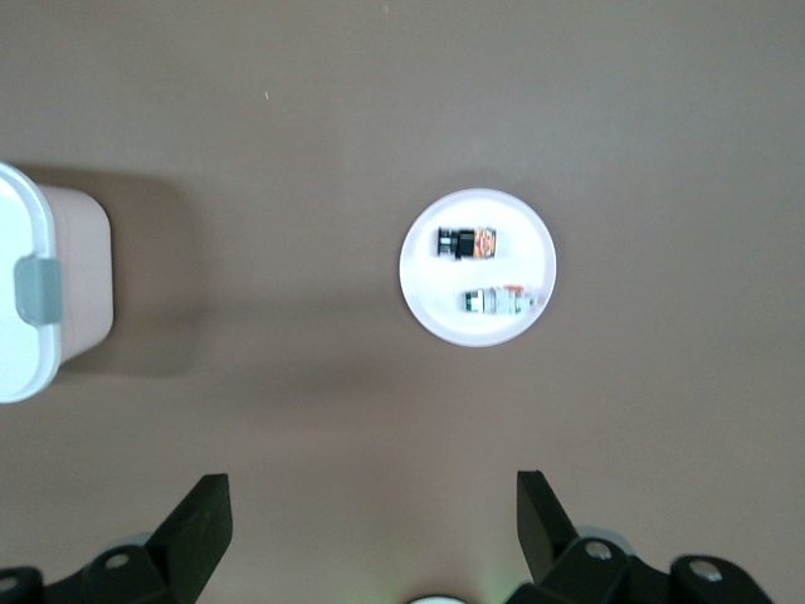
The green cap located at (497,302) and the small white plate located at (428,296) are 3.4 in apart.
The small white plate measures 7.3 in across.
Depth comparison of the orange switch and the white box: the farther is the orange switch.
